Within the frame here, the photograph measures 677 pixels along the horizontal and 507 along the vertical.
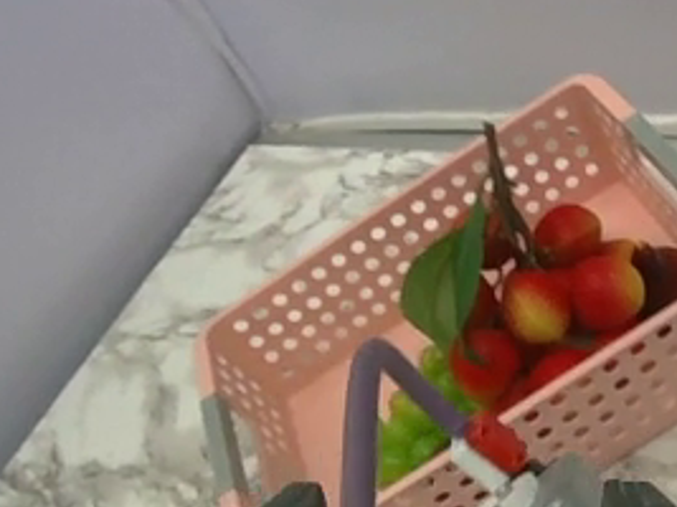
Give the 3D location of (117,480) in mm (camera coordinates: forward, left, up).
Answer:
(729, 155, -162)

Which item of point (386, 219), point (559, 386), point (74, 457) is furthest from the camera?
point (74, 457)

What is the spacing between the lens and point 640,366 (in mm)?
456

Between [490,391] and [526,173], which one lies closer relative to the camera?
[490,391]

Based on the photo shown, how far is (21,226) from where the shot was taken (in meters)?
0.856

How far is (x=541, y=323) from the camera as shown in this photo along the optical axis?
49.0 cm

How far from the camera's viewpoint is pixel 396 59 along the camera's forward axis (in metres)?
0.811

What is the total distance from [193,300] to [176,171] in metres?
0.157

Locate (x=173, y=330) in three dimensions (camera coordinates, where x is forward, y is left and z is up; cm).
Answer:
(81.9, 12.7, -6.3)

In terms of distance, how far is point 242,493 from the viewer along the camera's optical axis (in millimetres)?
528

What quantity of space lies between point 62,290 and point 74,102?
0.504 feet

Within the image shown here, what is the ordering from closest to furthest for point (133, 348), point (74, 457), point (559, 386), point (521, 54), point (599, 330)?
point (559, 386) < point (599, 330) < point (521, 54) < point (74, 457) < point (133, 348)

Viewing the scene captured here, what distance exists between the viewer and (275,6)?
84.9cm

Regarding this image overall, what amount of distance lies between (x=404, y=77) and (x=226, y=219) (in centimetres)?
19.6

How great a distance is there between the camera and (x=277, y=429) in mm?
632

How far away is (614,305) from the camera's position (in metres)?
0.490

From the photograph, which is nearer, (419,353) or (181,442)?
(419,353)

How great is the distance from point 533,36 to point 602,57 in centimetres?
5.1

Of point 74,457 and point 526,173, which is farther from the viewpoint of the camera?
point 74,457

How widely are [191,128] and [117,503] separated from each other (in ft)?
1.216

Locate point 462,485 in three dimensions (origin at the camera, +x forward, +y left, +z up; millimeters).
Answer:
(478, -60, -113)

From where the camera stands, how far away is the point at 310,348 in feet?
2.169

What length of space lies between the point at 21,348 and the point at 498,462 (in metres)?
0.655
